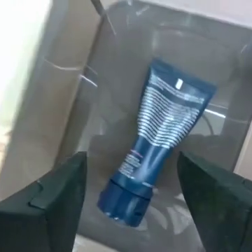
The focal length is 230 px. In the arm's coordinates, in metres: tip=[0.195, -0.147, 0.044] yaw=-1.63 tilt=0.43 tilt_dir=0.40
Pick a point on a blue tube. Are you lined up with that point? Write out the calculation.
Blue tube: pixel (158, 141)
Spot straight below the gripper: (144, 156)
Error right in the picture ~ 0.009 m
Error up in the picture ~ 0.010 m
Picture right, in the arm's axes = (cos(yaw), sin(yaw)) = (cos(-1.63), sin(-1.63)) = (-0.059, -0.998)
Picture up, in the arm's axes = (-sin(yaw), cos(yaw)) = (0.998, -0.059)
Move = error right * picture right + error up * picture up = 0.009 * (-0.059, -0.998) + 0.010 * (0.998, -0.059) = (0.009, -0.010) m
Goal = tip + move = (0.195, -0.147) + (0.009, -0.010) = (0.204, -0.157) m
Length of the move = sqrt(0.009**2 + (-0.010)**2) = 0.013 m
Lined up (within 0.02 m)? 0.013 < 0.02, so yes
